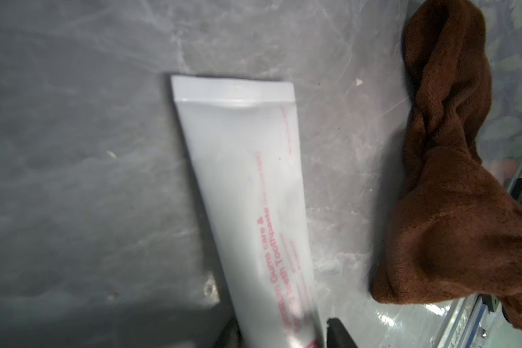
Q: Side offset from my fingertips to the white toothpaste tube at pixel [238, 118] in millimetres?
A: left by 20 millimeters
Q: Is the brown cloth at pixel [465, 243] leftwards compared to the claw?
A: no
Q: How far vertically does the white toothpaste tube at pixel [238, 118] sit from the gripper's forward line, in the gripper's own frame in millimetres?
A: up by 75 millimeters
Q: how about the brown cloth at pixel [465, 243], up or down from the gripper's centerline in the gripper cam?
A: up
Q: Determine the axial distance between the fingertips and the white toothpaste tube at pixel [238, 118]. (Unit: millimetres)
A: roughly 29 millimeters
